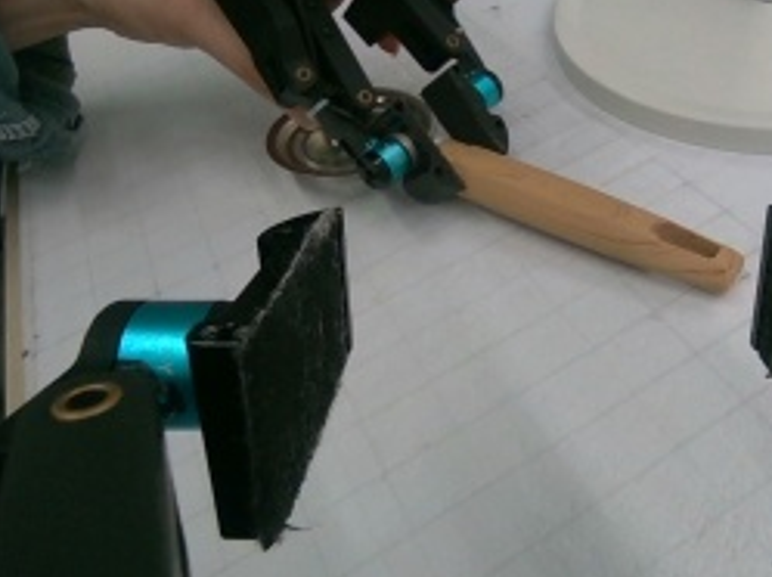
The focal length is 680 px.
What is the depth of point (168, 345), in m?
0.07
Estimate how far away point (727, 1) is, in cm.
31.9
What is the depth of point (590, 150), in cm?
27.4
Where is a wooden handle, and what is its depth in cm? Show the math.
Location: (525, 193)
Opposite edges: (452, 167), (737, 274)
Size in pixels = sqrt((737 - 452)^2 + (274 - 167)^2) = 304 px
Actual size: about 10.6 cm
Depth = focal length * actual size / size in pixels = 680 * 10.6 / 304 = 23.7 cm
